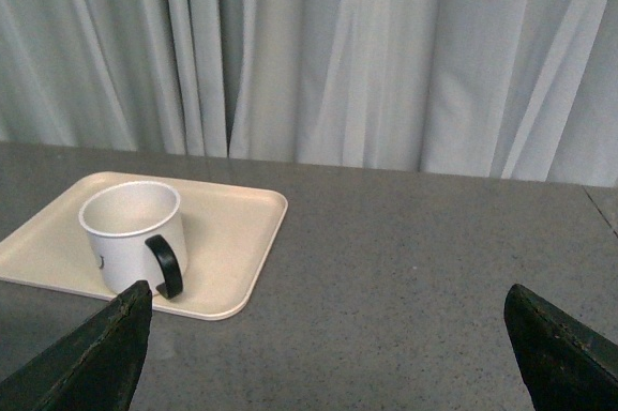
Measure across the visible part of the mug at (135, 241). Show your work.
True size ~ 8.6 cm
Edges: (91, 246), (183, 236)
Size in the image = sqrt((183 - 91)**2 + (246 - 236)**2) = 93 px
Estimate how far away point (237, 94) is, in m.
0.65
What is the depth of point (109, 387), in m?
0.08
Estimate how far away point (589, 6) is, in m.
0.46
